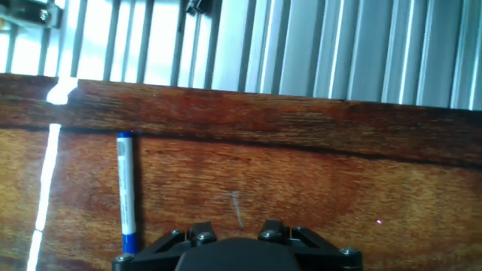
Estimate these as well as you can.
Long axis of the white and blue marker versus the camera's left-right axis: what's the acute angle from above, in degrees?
About 87°.
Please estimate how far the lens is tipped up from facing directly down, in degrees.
About 2°.
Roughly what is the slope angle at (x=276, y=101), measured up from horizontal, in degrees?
About 0°.
